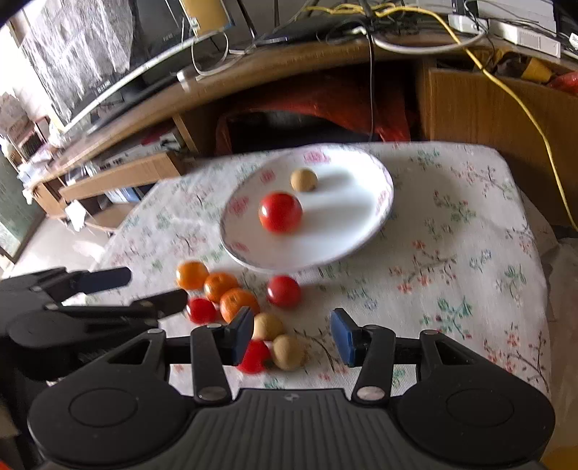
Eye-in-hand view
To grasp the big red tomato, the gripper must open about 42 millimeters.
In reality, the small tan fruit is 31 millimeters wide.
